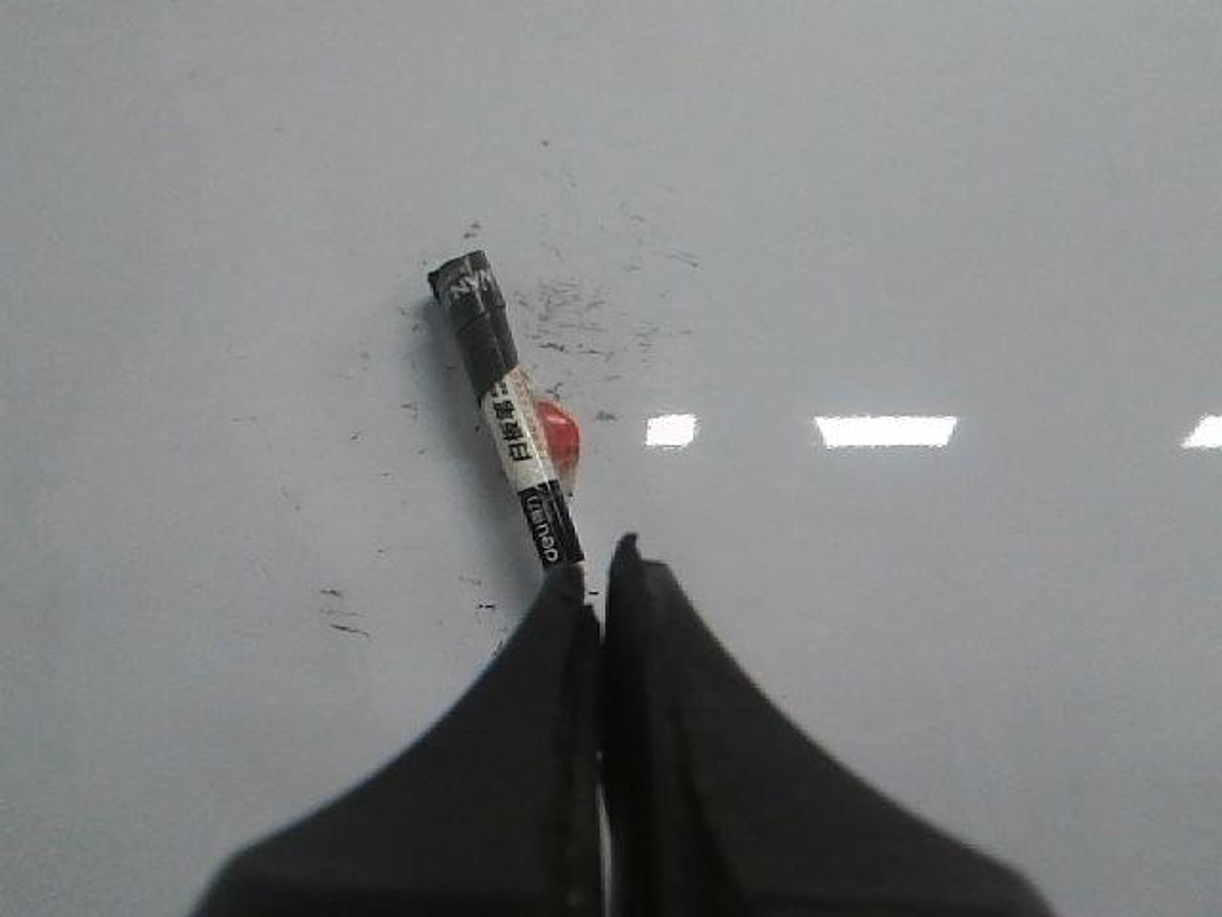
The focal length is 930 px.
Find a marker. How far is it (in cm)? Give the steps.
Pixel: (464, 287)
Edge pixels: (487, 421), (533, 403)
Size in the image = sqrt((533 - 487)^2 + (421 - 403)^2) = 49 px
Physical size ≈ 1.6 cm
Distance = focal length * physical size / size in the image = 930 * 1.6 / 49 = 30.4 cm
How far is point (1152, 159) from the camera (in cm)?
34.3
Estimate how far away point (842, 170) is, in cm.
33.8
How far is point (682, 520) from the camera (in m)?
0.328
